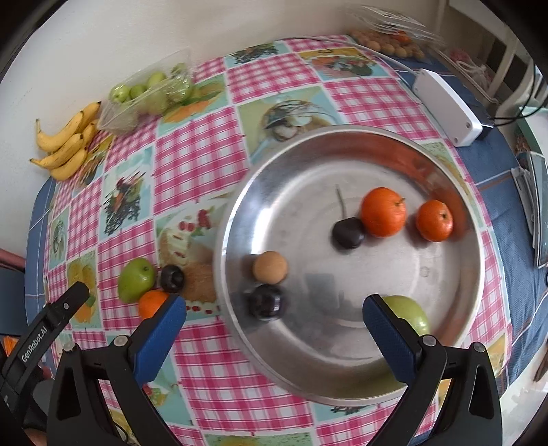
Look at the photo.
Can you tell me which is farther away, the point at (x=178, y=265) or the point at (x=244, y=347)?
the point at (x=178, y=265)

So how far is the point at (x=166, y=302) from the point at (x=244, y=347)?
~2.9 inches

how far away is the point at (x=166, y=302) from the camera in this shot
~3.6 inches

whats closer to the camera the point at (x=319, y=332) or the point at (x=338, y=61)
the point at (x=319, y=332)

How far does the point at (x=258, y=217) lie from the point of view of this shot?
~7.2 inches

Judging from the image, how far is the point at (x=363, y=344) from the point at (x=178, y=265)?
~7.5 inches

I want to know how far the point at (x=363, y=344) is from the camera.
~5.9 inches

